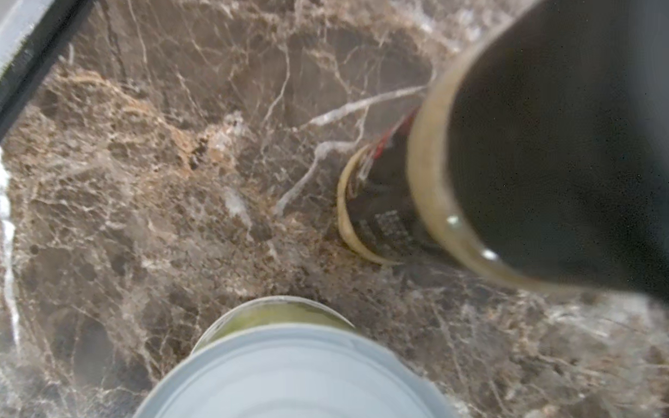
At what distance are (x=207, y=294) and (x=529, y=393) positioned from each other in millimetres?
119

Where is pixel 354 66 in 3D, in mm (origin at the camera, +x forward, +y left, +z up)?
(146, -6, 49)

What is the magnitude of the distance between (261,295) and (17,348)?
91 mm

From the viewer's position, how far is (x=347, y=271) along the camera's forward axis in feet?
0.445

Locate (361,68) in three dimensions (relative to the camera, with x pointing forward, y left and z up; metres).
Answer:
(0.146, -0.008, 0.048)

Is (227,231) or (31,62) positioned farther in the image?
(31,62)

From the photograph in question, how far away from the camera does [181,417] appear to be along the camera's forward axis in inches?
2.53

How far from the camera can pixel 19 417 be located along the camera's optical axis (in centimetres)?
10.6

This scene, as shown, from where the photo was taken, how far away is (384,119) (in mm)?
145

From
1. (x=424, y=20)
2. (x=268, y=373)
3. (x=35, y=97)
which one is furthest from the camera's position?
(x=424, y=20)

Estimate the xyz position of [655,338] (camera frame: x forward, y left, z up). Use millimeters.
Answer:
(155, -110, -44)

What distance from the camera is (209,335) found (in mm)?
119

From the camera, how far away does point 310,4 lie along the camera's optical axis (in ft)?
0.477

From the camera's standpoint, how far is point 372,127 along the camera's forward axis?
144 millimetres

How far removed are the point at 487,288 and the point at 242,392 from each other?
0.346ft

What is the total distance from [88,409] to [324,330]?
0.103 meters

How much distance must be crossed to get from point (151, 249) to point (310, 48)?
9.2 centimetres

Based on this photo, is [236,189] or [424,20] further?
[424,20]

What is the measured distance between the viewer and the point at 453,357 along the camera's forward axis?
0.139 metres

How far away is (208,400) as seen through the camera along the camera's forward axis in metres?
0.065

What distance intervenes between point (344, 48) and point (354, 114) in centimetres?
2.4

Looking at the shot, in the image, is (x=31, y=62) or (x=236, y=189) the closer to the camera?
(x=236, y=189)

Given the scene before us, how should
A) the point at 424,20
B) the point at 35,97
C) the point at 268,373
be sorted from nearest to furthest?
the point at 268,373 < the point at 35,97 < the point at 424,20
